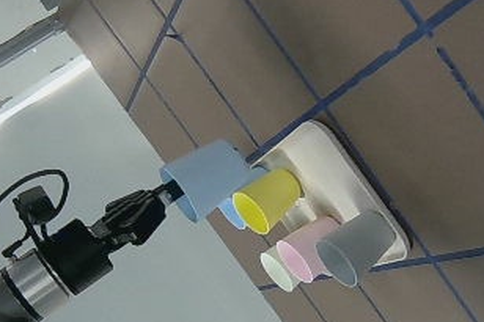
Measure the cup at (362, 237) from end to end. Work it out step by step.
True size ≈ 10.4 cm
Edges: (328, 272), (383, 217)
Size in pixels = √((383 − 328)² + (272 − 217)²) = 78 px
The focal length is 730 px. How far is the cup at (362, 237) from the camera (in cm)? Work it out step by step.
Depth = focal length × true size / size in pixels = 730 × 10.4 / 78 = 97.3 cm
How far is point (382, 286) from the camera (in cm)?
108.4
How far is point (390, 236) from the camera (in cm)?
94.3
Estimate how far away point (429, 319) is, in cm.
103.1
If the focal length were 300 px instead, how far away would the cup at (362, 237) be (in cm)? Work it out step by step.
Depth = focal length × true size / size in pixels = 300 × 10.4 / 78 = 40.0 cm
